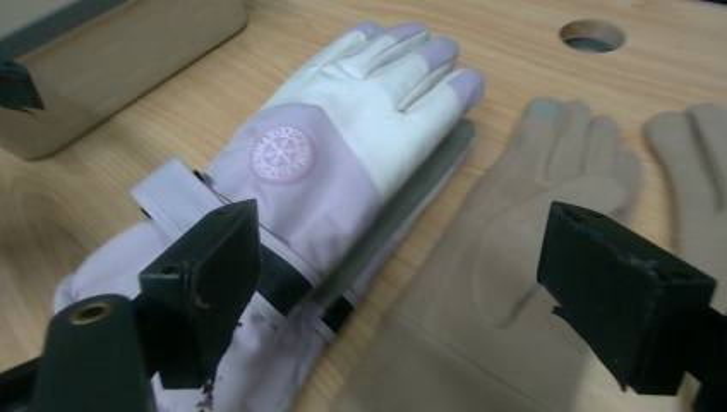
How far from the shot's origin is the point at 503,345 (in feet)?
0.597

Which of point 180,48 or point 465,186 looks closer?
point 465,186

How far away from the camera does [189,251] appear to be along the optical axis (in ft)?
0.231

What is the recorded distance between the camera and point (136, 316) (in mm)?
61

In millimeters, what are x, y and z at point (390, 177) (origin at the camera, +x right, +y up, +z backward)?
(12, 13, -168)

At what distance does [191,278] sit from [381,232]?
14.2cm

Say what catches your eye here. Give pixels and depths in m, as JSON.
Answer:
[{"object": "lilac glove", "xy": [326, 162], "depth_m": 0.170}]

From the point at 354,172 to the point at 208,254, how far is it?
0.339 ft

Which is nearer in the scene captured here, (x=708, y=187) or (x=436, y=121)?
(x=436, y=121)

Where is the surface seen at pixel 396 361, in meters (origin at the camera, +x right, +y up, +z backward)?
(0.017, -0.077, -0.183)

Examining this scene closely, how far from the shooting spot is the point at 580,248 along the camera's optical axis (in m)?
0.081

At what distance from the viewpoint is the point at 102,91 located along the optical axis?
1.018 ft

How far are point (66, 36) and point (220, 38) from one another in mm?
131

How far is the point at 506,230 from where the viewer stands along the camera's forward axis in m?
0.203

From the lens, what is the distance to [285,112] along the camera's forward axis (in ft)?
0.603

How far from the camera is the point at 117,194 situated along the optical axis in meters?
0.275

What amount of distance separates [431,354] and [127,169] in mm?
262
